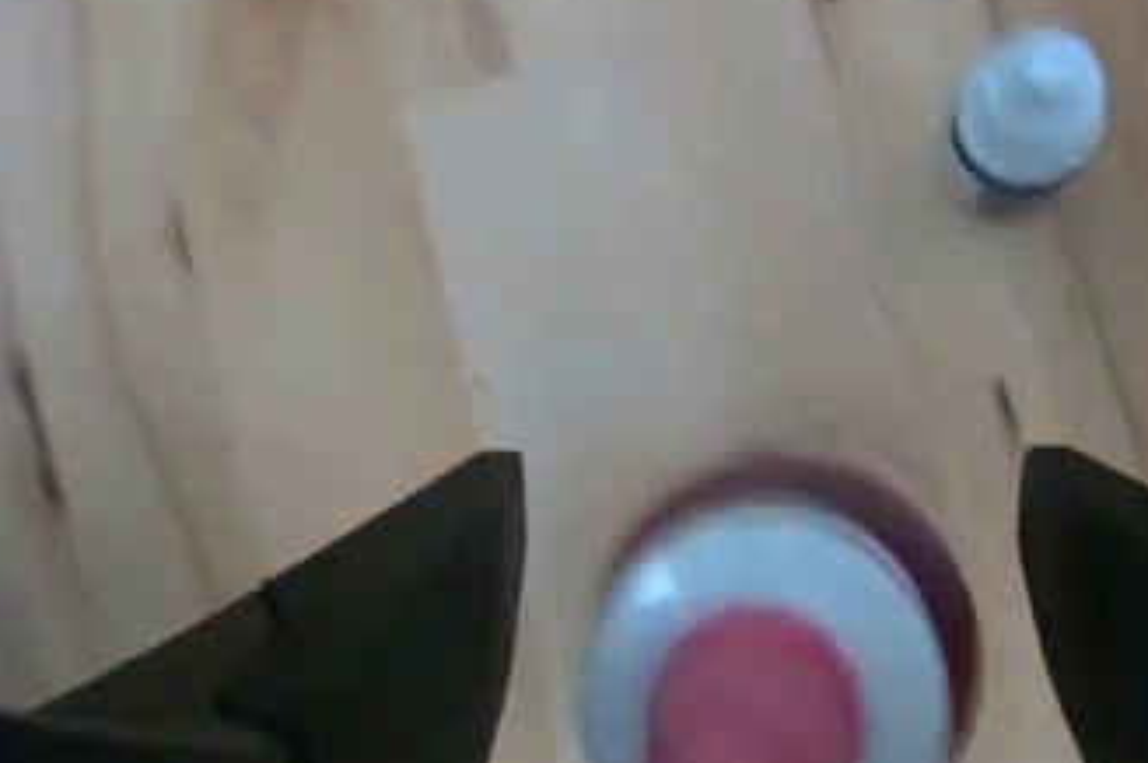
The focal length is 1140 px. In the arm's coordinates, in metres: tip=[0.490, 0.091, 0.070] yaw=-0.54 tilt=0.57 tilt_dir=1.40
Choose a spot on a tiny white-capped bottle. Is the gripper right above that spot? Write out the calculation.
Tiny white-capped bottle: at (1030, 106)
Spot straight below the gripper: (783, 506)
Offset right in the image ≈ 0.027 m
Offset up in the image ≈ 0.046 m
Image right, in the arm's axes = (cos(yaw), sin(yaw)) = (cos(-0.54), sin(-0.54)) = (0.858, -0.514)
Image up, in the arm's axes = (-sin(yaw), cos(yaw)) = (0.514, 0.858)
Move = offset right × image right + offset up × image up = 0.027 × (0.858, -0.514) + 0.046 × (0.514, 0.858) = (0.047, 0.026) m
Goal = tip + move = (0.490, 0.091) + (0.047, 0.026) = (0.537, 0.117) m
Distance to move = √(0.047² + 0.026²) = 0.054 m
Lined up (within 0.02 m)? 0.054 ≥ 0.02, so no
